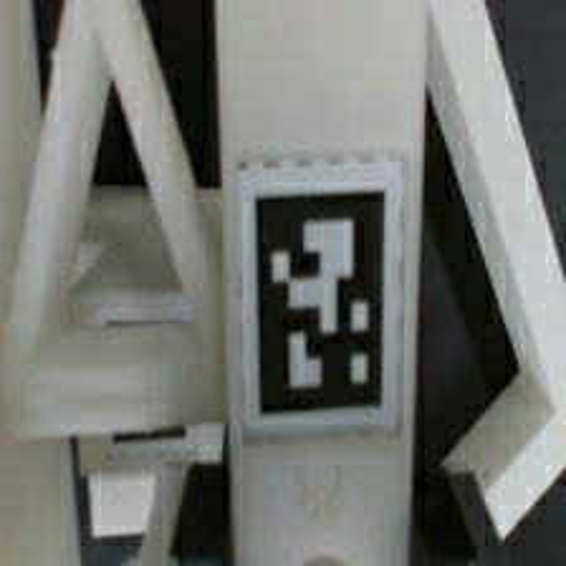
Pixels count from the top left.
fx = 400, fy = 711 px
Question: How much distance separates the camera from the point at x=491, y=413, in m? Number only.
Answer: 0.217

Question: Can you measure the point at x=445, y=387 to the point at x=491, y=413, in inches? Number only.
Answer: 1.0

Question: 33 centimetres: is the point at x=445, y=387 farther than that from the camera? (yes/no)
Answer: No

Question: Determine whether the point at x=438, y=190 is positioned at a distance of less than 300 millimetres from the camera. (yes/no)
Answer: Yes

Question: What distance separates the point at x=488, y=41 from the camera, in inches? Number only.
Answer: 6.6

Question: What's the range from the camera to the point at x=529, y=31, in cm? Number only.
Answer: 20.3

